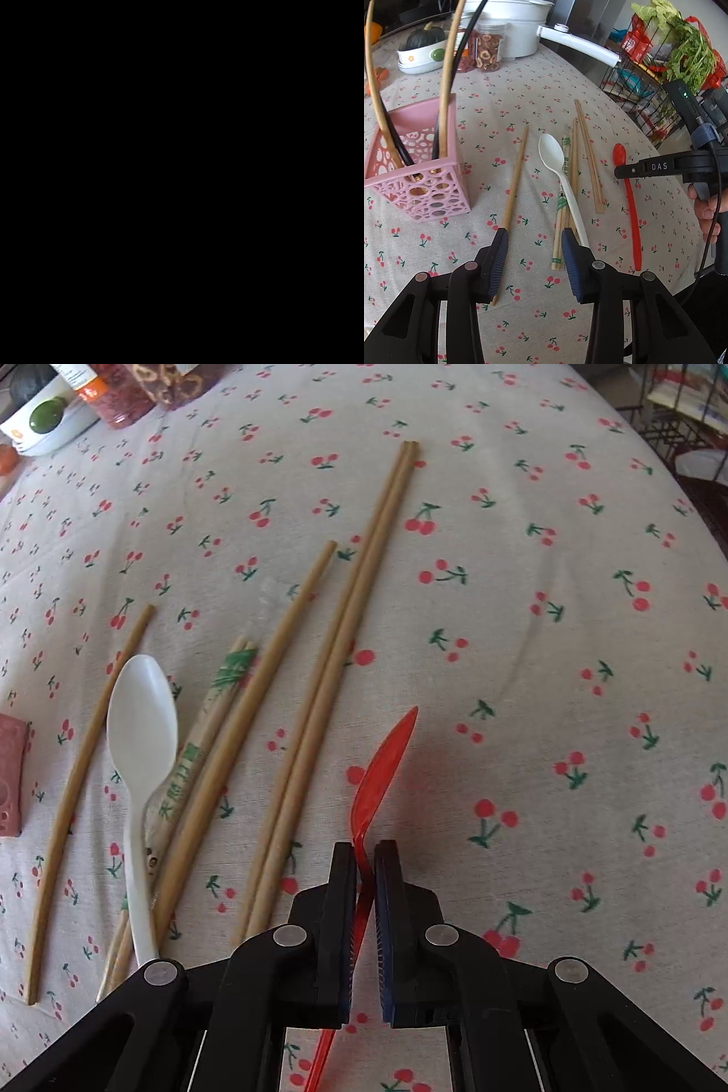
Between the point at (408, 110) and the table at pixel (490, 93), the one that lies farther from the camera is the table at pixel (490, 93).
Between the single chopstick at pixel (514, 183) and the pink holder at pixel (415, 179), the one that lies farther from the camera is the single chopstick.
Between the white spoon at pixel (552, 153) and the point at (467, 59), the one that lies farther from the camera is the point at (467, 59).
Between the point at (522, 198) and the point at (479, 258), the one that lies farther from the camera is the point at (522, 198).
Between the point at (514, 324) and the point at (571, 57), the one that lies farther from the camera is the point at (571, 57).
The distance from the camera to the point at (629, 313) is 14.9 centimetres.
The real-world distance between the point at (479, 258) and the white spoon at pixel (552, 153) is approximately 17.5 centimetres.
